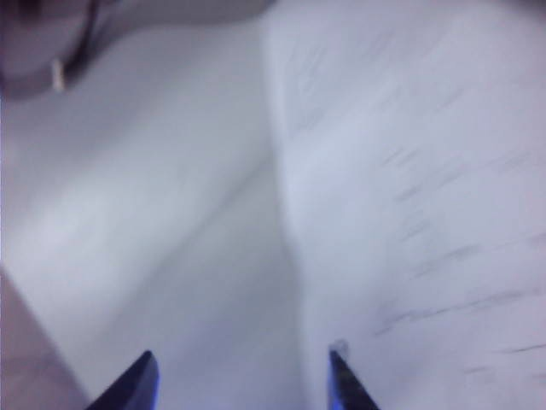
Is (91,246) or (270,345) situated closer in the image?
(270,345)

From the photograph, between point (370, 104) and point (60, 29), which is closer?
point (370, 104)

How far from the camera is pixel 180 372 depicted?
0.707 feet

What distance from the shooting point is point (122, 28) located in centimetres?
28.2

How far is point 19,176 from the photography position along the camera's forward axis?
269 mm

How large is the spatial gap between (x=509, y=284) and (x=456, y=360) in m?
0.05

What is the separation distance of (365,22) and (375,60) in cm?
2.7

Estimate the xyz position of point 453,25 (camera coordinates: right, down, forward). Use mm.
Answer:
(105, -106, 232)

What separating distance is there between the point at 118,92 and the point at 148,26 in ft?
0.17

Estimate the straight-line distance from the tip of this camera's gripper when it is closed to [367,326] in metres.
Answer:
0.12

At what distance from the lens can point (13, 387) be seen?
0.749 ft

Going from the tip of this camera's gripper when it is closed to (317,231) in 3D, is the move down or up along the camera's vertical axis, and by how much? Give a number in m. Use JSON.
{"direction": "up", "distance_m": 0.022}

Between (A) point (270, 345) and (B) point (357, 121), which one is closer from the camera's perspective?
(A) point (270, 345)

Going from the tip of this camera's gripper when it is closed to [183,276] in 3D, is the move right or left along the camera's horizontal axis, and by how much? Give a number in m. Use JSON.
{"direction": "left", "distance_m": 0.047}

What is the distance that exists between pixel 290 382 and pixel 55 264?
0.534 ft

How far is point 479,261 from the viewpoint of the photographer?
7.94 inches

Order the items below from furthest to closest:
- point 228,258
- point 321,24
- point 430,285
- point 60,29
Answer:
point 60,29, point 321,24, point 228,258, point 430,285

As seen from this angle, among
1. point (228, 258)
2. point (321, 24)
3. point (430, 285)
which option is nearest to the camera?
point (430, 285)

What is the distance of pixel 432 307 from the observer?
0.20m

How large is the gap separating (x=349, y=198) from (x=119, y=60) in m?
0.19

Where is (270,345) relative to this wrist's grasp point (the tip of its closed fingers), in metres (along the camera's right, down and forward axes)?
(0.005, 0.040, 0.115)

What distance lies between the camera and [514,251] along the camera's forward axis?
0.20m

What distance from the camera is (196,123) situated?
0.827ft

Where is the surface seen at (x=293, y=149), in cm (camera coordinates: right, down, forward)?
(0.9, -3.3, 23.5)

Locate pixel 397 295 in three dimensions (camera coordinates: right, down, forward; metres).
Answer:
(0.063, 0.048, 0.205)

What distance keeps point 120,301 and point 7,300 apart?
7.8cm

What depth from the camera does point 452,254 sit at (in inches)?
8.06
